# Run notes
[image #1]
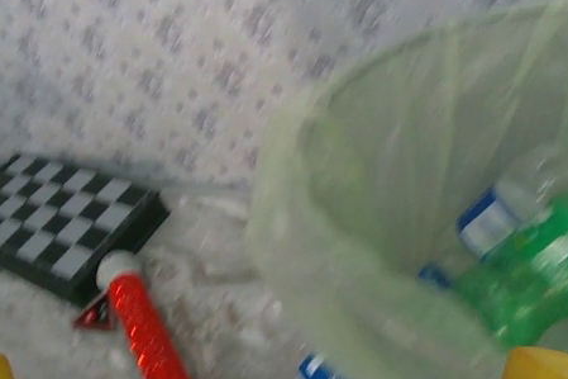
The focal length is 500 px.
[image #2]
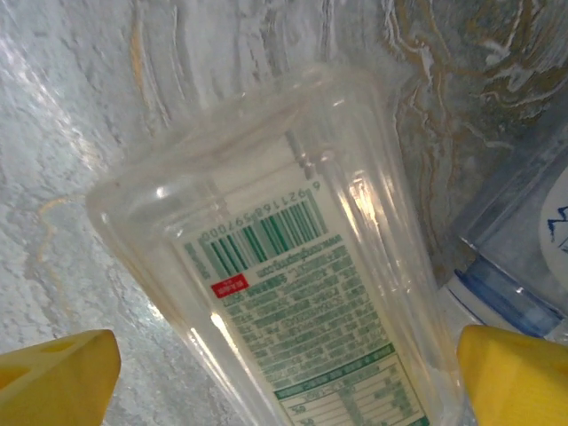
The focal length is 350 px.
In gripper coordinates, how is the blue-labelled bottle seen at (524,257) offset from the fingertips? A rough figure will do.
Move 65mm right, 20mm up and 11mm forward.

